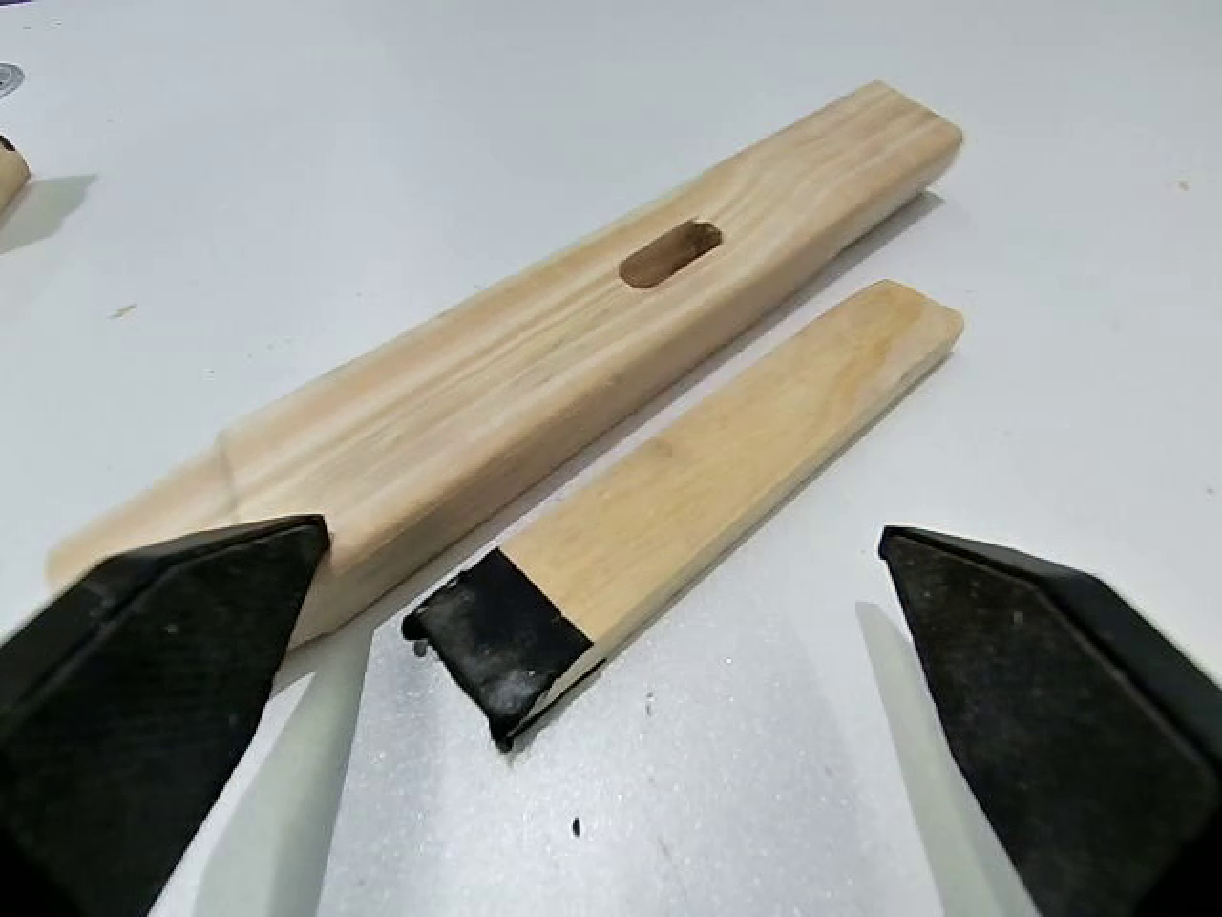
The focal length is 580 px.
Q: What is the distance between the slotted leg at column 556, row 344 and the black-tipped crossbar at column 728, row 459, measured point to point in centimeters? Just the number.
A: 5
Q: Before I do anything, I need to know how wide the black-tipped crossbar at column 728, row 459 is. Report lengths in centimeters. Just the number.
A: 3
Q: From where this photo was taken, how far away is the slotted leg at column 556, row 344 in centimeters? Just the number.
A: 13
